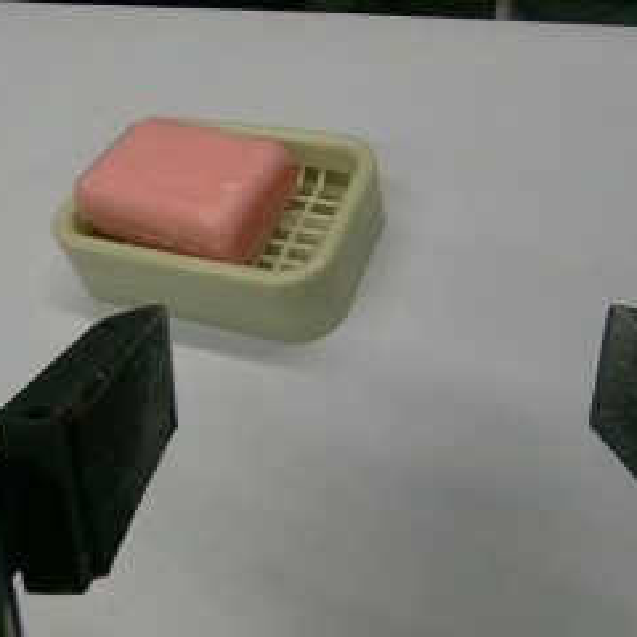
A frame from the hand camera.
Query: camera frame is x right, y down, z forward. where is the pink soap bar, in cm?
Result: (-5.5, -4.8, 21.3)
